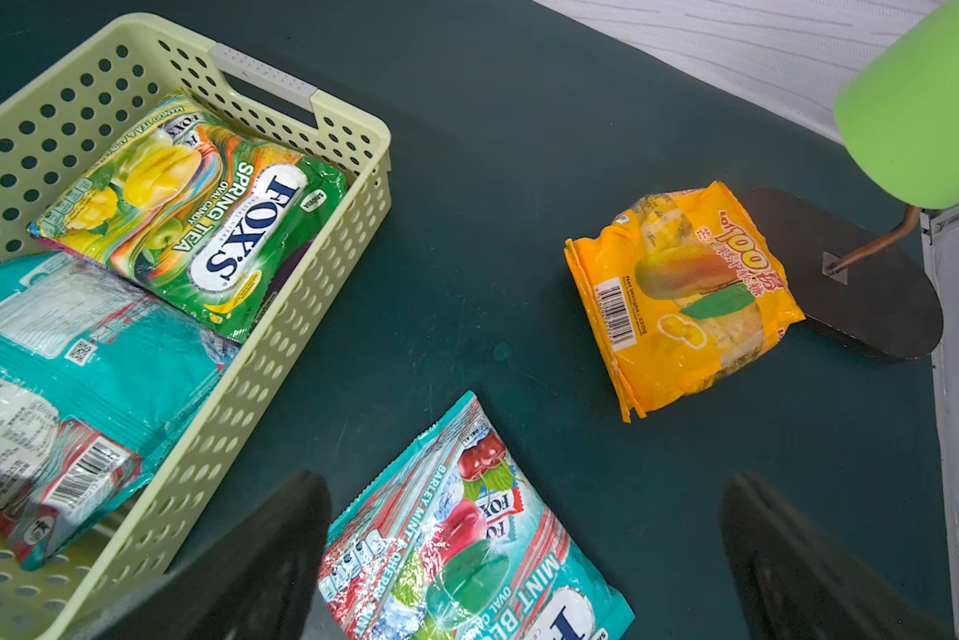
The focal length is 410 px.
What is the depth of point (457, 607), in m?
0.25
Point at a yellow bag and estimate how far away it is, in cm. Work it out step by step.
Position in the image: (691, 306)
Endpoints: (638, 201), (719, 378)
Apparent size = √((719 − 638)² + (378 − 201)²) = 195 px
Physical size ≈ 14.7 cm
Depth = focal length × physical size ÷ apparent size = 410 × 14.7 ÷ 195 = 30.9 cm
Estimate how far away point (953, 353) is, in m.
0.47
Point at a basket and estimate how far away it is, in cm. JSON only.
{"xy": [127, 546], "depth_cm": 19.2}
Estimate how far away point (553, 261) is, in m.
0.37
